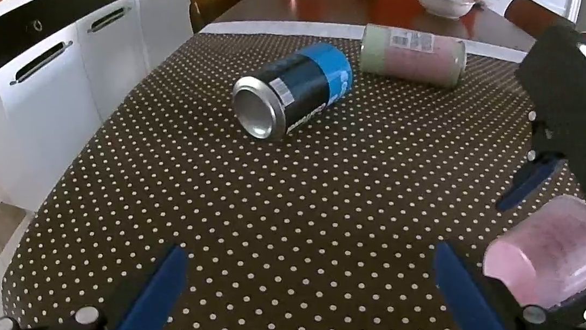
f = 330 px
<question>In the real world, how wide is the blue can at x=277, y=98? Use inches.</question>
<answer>Side to side, the width of the blue can at x=277, y=98 is about 2.4 in.</answer>
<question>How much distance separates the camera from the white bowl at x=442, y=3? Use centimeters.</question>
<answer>The depth of the white bowl at x=442, y=3 is 76.6 cm.</answer>
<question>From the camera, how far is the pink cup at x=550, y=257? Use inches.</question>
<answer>Measured from the camera, the pink cup at x=550, y=257 is 5.6 in away.</answer>
